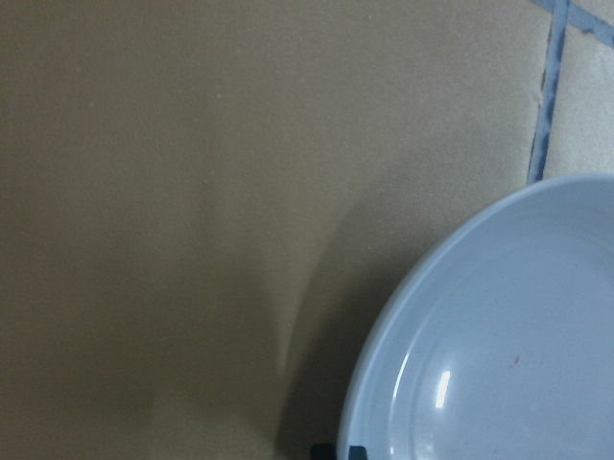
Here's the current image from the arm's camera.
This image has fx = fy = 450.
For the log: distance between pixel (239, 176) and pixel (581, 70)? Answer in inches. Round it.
Close to 7in.

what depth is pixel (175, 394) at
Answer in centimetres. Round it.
Close to 13cm.

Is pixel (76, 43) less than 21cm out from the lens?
Yes.

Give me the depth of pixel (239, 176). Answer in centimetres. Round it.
Roughly 14cm from the viewpoint.

